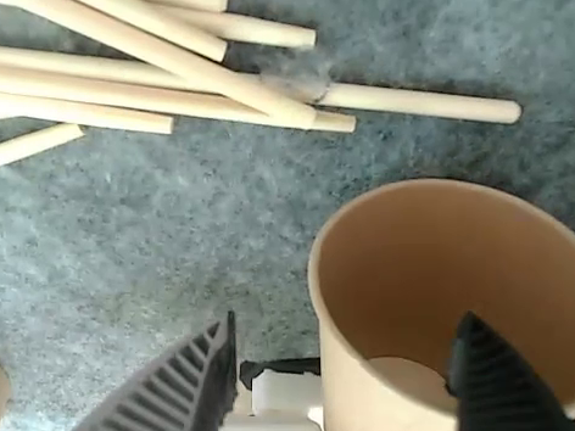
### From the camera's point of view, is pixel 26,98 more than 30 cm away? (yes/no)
No

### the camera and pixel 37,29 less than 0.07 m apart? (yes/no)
No

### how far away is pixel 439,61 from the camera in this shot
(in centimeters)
Approx. 14.1 cm

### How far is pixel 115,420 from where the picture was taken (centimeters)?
Approx. 9.2 cm

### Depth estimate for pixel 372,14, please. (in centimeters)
Approx. 13.4 cm

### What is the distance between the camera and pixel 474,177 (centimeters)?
Approx. 16.2 cm

